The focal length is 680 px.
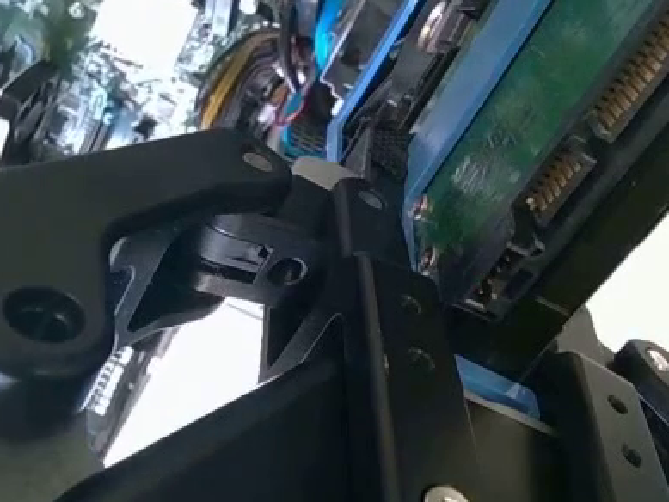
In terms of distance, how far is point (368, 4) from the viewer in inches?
9.16

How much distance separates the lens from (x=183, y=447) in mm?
68

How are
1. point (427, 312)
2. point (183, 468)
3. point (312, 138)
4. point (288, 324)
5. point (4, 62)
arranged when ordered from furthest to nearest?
point (4, 62) > point (312, 138) > point (288, 324) > point (427, 312) > point (183, 468)

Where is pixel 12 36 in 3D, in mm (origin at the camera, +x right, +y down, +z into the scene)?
(-173, -117, 380)

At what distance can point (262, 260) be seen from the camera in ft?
0.346

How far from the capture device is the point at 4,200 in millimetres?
78

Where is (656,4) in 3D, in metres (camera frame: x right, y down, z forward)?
(0.041, -0.031, 0.081)

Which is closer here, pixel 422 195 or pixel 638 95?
pixel 638 95

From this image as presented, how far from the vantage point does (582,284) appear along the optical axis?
0.098 m

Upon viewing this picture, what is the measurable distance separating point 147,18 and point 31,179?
0.312 meters

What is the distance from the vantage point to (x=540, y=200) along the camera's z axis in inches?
3.80

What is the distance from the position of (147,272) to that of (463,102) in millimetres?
62

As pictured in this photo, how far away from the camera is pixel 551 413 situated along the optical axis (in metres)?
0.097

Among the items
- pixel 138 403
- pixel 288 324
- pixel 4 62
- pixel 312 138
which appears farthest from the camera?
pixel 138 403

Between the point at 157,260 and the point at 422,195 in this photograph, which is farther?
the point at 422,195

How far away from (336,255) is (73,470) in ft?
0.155

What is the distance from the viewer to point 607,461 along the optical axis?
81mm

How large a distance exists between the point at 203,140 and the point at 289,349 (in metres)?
0.034

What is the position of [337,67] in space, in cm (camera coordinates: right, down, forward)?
(0.1, -6.8, 24.9)

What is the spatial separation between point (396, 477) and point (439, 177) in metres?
0.069

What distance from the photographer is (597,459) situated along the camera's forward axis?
0.081 meters

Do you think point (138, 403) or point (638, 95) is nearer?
point (638, 95)

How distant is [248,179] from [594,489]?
2.44 inches
